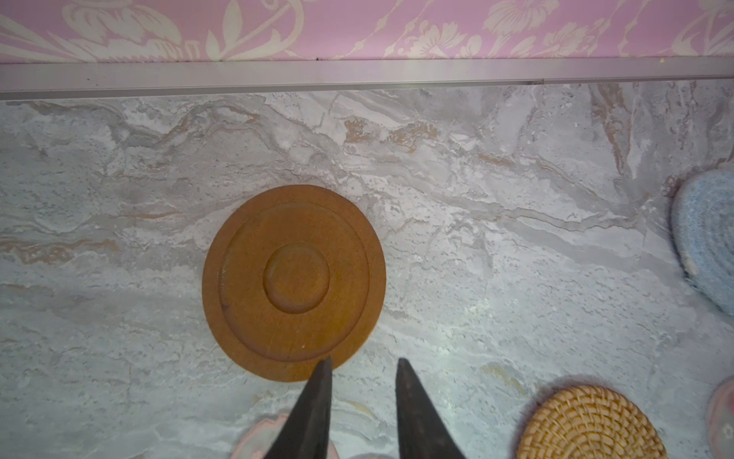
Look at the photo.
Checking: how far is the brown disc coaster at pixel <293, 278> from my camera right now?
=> 16.2 cm
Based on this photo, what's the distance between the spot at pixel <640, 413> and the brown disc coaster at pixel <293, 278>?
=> 24.2 cm
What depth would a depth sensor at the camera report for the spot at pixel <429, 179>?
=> 18.8 cm
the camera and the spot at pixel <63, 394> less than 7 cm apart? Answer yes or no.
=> no
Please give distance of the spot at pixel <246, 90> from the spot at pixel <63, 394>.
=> 20.3 cm
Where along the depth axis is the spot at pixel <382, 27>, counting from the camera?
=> 19.3 cm
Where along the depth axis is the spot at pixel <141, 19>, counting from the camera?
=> 16.8 cm
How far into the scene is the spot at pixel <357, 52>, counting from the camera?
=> 21.1 cm
